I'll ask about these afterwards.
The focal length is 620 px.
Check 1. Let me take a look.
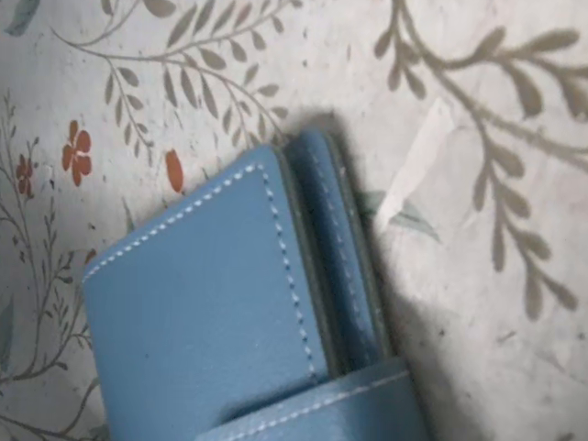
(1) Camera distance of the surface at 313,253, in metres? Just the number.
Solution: 0.104
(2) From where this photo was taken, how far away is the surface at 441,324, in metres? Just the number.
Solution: 0.097
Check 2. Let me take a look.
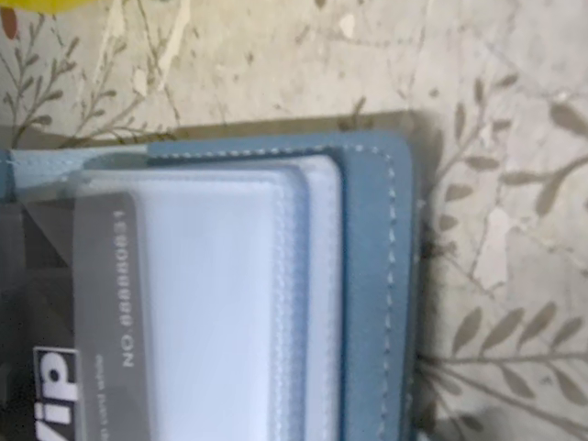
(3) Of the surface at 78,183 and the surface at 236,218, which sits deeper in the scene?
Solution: surface at 78,183
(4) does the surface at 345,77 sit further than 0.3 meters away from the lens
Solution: no
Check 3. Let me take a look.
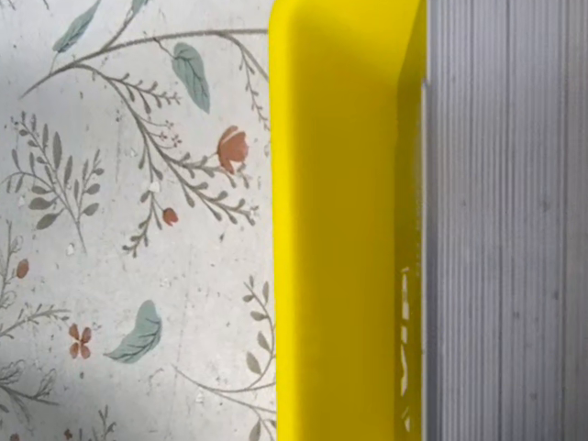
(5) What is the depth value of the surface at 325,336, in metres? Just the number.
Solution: 0.128
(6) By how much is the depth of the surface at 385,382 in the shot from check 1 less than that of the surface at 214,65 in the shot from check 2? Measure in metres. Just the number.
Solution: 0.031
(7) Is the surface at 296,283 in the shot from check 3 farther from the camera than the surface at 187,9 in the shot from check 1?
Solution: no
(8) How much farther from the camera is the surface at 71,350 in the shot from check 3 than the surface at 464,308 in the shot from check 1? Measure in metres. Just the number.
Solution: 0.135
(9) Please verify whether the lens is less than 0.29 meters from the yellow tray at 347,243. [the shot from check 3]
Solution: yes
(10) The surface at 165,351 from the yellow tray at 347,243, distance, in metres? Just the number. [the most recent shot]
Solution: 0.093
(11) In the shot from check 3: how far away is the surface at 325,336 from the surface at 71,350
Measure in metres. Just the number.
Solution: 0.132
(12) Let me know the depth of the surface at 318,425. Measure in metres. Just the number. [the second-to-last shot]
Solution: 0.089
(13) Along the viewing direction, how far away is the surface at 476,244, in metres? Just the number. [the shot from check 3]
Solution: 0.095
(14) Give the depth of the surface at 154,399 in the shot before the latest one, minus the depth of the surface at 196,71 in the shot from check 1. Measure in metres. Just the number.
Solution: -0.039
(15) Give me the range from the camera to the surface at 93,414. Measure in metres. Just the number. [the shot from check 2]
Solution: 0.118
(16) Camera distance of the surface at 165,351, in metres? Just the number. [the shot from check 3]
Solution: 0.203
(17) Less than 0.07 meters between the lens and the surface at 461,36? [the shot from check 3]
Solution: no
